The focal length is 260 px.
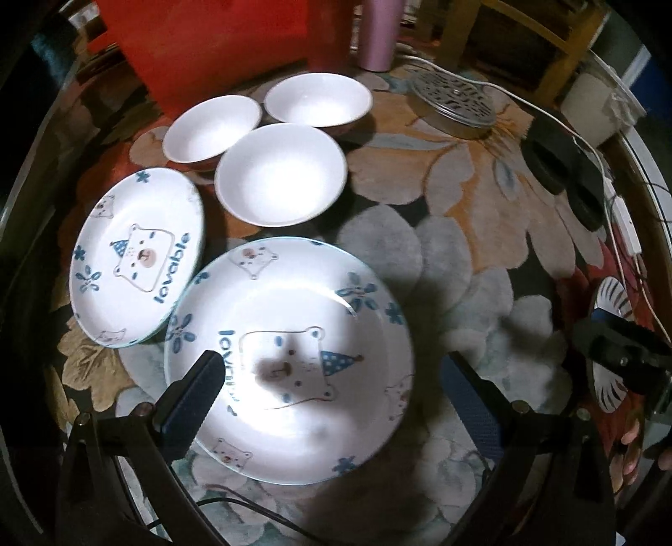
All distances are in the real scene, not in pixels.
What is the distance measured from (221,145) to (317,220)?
0.148 meters

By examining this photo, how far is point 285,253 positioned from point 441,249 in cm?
14.6

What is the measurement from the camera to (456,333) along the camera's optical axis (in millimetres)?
213

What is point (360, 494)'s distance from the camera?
0.552ft

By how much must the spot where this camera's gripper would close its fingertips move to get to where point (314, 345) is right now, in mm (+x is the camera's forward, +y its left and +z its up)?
(67, 16, -17)

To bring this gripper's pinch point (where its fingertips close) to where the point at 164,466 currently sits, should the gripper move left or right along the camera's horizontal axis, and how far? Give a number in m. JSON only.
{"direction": "left", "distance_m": 0.043}

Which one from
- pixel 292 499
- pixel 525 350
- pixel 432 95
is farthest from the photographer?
pixel 432 95

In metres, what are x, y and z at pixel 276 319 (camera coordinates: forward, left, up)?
(0.200, 0.046, -0.032)

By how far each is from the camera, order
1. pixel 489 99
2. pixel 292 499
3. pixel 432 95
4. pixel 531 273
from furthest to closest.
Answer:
pixel 489 99, pixel 432 95, pixel 531 273, pixel 292 499

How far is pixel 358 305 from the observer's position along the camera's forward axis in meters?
0.203

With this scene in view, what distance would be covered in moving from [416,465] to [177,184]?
13.60 inches

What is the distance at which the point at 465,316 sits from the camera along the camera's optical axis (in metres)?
0.218

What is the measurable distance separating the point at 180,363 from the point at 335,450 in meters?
0.136

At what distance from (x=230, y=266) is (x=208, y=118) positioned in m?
0.194

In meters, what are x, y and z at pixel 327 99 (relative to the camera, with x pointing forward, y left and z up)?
(0.252, 0.009, 0.213)

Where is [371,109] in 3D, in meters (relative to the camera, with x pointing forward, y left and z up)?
(0.288, -0.049, 0.227)

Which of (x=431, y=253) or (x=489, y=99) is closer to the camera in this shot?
(x=431, y=253)

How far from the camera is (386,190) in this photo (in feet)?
0.819

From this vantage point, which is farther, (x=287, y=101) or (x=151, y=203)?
(x=287, y=101)

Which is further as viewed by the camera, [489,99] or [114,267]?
[489,99]

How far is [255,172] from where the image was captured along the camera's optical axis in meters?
0.220

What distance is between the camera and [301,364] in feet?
0.633

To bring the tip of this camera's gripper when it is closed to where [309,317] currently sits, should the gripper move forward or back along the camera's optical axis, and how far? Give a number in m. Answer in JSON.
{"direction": "forward", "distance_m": 0.072}

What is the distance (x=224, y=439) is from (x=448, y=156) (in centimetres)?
37.5

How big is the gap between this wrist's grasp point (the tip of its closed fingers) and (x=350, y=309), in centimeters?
7.5

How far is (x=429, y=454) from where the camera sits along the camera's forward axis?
18.1 cm

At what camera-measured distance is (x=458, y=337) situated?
0.697ft
